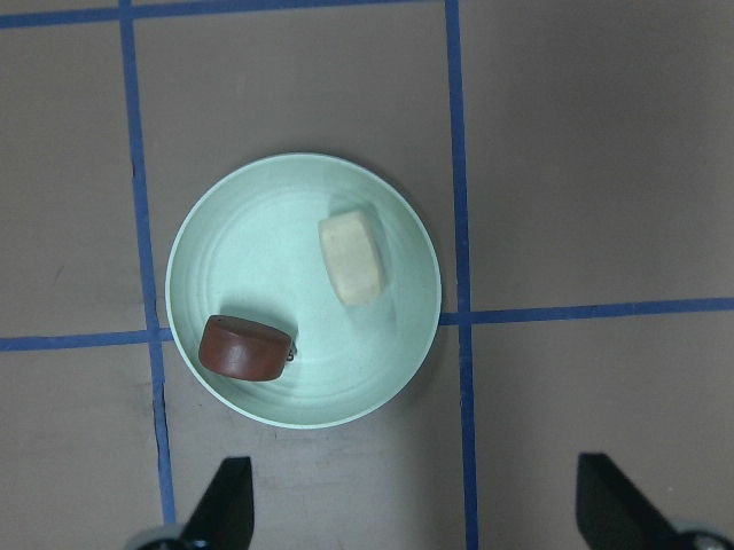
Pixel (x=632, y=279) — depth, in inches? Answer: It's about 16.1 inches away.
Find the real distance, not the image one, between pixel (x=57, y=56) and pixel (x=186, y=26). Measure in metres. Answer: They're about 0.100 metres apart.
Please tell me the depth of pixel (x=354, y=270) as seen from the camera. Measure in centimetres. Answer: The depth is 36.2 centimetres.
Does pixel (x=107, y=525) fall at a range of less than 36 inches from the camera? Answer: yes
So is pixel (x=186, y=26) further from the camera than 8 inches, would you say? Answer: yes
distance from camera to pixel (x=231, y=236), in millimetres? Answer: I'd estimate 403 millimetres.
